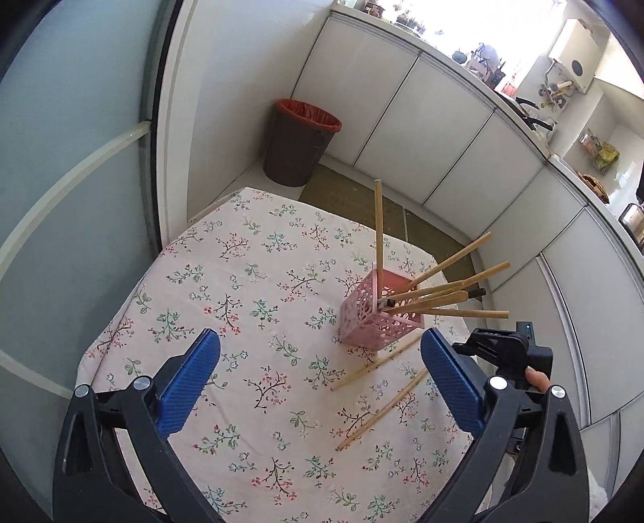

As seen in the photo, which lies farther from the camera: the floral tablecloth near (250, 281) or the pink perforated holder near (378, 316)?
That would be the floral tablecloth.
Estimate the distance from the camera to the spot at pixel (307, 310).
Maybe 13.9 inches.
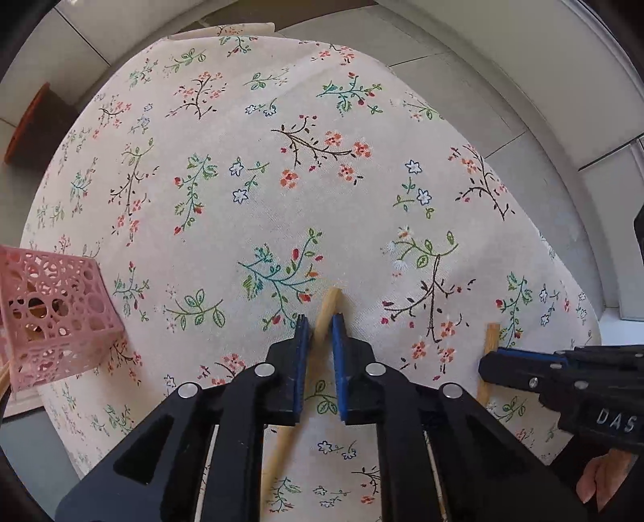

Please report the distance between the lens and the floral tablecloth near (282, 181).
About 5.3 inches.
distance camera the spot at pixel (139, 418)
I'd say 4.9 inches.
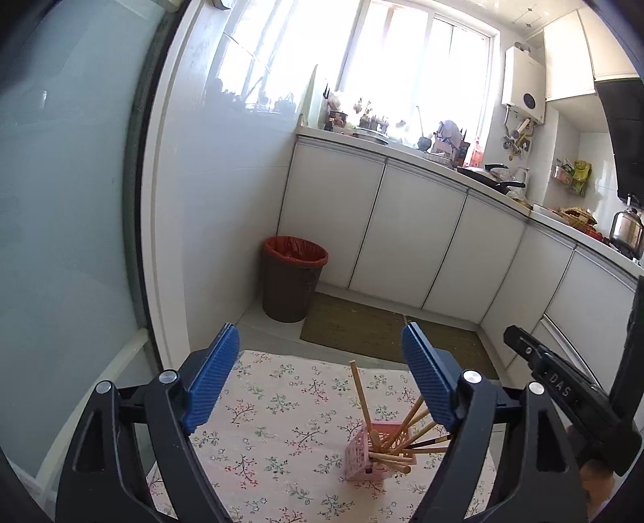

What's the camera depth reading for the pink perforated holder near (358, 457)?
I'd say 10.8 inches.
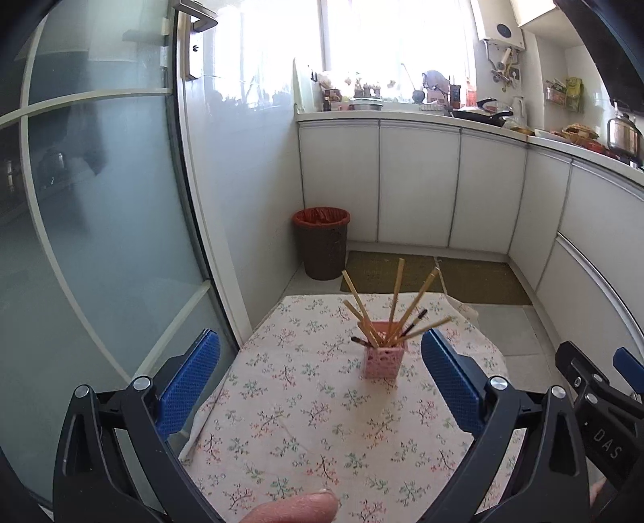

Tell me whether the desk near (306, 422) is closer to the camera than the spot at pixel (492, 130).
yes
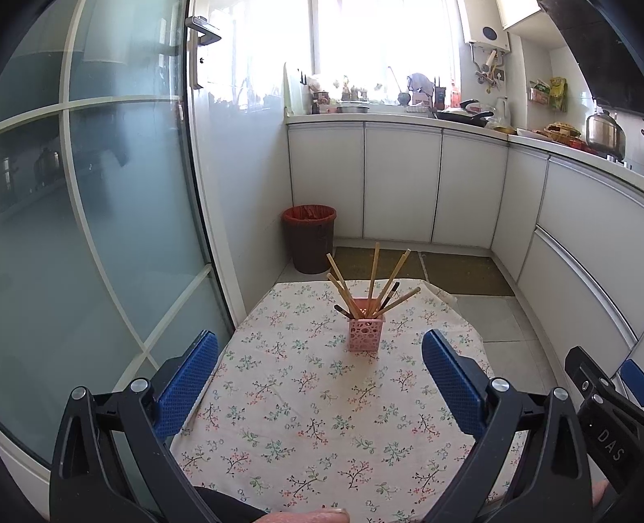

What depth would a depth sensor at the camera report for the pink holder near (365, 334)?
20.1 inches.
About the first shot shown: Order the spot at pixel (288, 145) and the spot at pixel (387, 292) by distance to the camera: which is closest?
Going with the spot at pixel (387, 292).
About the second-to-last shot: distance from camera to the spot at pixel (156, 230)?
About 12.6 inches from the camera.
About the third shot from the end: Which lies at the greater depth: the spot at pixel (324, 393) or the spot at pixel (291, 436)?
The spot at pixel (324, 393) is further.
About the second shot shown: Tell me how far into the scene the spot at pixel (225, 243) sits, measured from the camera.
It's about 5.2 inches away.
